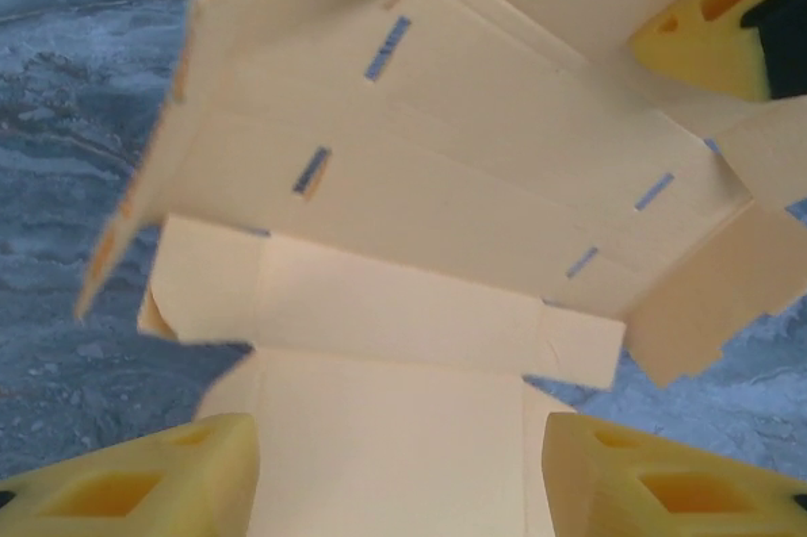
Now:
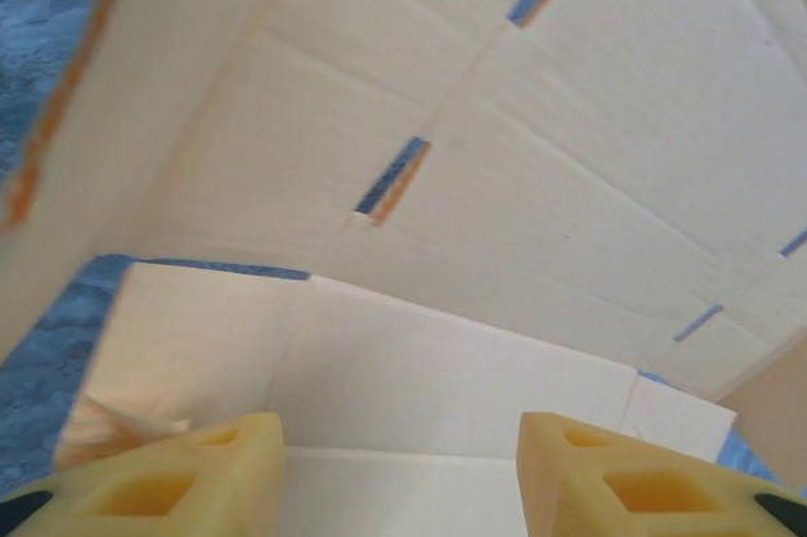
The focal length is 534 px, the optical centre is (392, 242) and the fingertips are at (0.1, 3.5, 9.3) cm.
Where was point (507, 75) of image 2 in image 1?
[439, 15]
